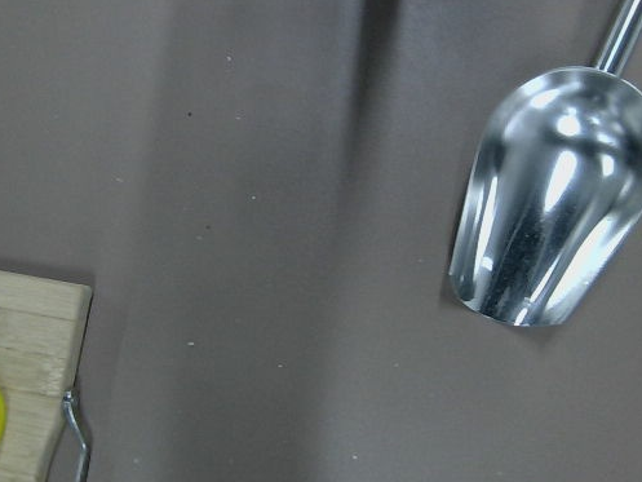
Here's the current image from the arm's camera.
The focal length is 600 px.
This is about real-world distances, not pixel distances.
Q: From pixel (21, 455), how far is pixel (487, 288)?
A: approx. 28.5 cm
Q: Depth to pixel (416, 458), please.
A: approx. 35.5 cm
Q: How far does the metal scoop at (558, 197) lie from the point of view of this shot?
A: approx. 33.7 cm
